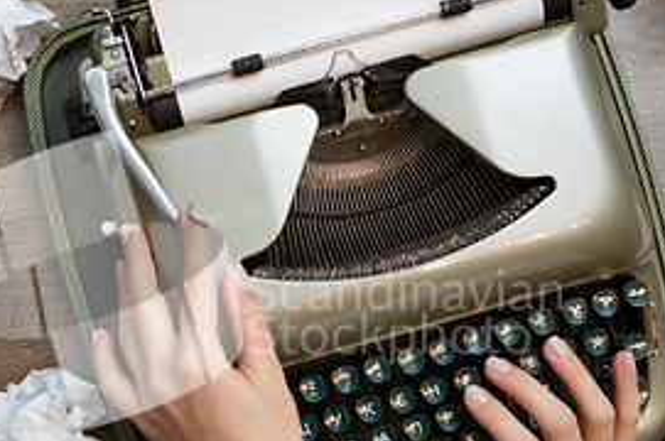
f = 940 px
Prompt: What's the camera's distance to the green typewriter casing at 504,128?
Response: 48.3 cm.

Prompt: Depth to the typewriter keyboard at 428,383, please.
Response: 52.9 cm.

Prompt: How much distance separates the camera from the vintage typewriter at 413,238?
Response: 51.3 cm.

